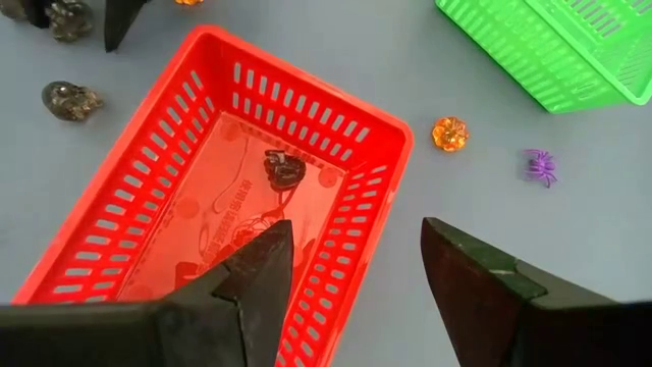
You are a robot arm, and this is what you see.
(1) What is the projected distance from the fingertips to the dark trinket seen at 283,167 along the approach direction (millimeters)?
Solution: about 84 mm
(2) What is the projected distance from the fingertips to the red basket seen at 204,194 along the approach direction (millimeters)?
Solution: about 75 mm
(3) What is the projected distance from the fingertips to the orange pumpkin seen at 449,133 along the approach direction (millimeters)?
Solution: about 124 mm
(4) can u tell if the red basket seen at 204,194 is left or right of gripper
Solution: left
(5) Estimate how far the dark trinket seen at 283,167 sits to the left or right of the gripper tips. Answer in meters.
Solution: 0.034 m to the left
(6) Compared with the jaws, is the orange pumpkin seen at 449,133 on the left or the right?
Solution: right
